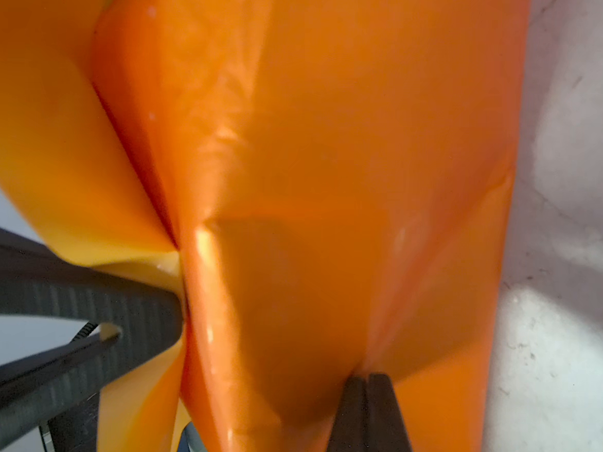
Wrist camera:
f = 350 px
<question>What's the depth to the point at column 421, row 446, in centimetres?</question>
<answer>11</answer>
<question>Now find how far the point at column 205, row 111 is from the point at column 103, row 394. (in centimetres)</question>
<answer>9</answer>
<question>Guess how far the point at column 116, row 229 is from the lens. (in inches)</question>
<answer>4</answer>
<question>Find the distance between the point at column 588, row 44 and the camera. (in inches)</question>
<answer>3</answer>
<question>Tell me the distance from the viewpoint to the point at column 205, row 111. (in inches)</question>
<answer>3</answer>
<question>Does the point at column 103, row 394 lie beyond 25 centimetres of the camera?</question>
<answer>No.</answer>
